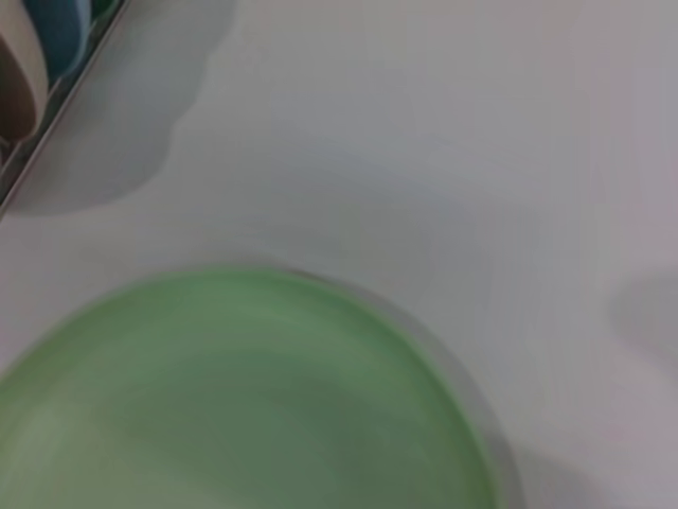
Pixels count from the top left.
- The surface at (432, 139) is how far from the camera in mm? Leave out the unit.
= 283
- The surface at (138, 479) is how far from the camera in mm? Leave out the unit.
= 251
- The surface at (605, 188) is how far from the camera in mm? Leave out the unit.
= 270
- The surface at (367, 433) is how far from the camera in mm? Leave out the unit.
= 246
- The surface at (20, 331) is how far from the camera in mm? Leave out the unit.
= 279
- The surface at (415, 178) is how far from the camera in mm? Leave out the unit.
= 278
